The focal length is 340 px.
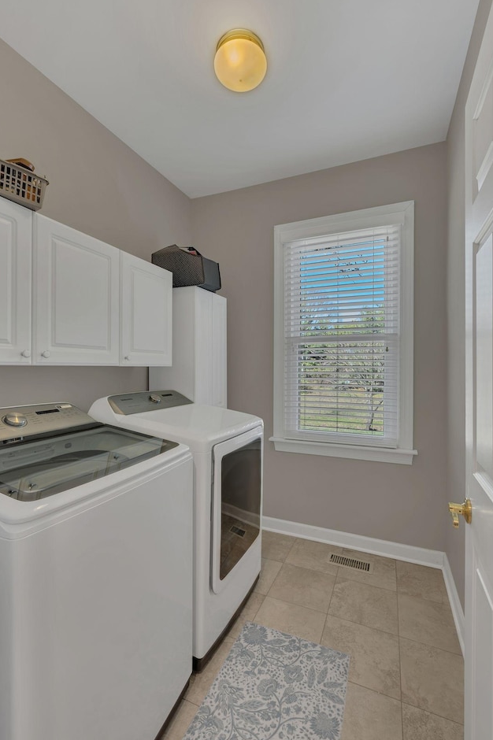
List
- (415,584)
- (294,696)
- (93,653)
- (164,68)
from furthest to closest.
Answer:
(415,584) > (164,68) > (294,696) > (93,653)

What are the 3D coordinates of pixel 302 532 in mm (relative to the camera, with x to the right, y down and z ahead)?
(422, 1235, 2627)

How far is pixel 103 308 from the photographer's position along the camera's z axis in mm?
1701

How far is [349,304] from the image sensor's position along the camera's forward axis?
8.07 feet

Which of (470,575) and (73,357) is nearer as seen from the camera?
(470,575)

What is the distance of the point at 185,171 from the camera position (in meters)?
2.57

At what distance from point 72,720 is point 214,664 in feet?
2.75

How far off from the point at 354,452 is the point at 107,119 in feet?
8.66

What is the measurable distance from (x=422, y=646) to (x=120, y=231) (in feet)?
9.16

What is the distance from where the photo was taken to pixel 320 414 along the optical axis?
8.41 ft

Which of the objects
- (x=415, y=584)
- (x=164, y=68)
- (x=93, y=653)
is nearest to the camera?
(x=93, y=653)

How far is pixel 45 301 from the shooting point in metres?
1.41

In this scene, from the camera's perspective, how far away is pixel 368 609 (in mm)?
1873

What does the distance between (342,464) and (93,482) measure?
193 cm

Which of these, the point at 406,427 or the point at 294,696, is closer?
the point at 294,696

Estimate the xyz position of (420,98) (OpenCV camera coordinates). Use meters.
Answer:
(0.95, -1.48, 1.87)

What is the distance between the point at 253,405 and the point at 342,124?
1.97 metres

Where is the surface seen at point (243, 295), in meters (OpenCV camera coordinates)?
(-0.02, -0.61, 2.81)

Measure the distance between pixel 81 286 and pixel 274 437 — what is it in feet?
5.68

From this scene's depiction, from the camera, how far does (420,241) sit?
7.41 ft

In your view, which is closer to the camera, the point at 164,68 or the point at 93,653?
the point at 93,653

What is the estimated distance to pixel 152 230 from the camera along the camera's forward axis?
2494 millimetres

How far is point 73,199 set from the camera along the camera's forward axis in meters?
1.86
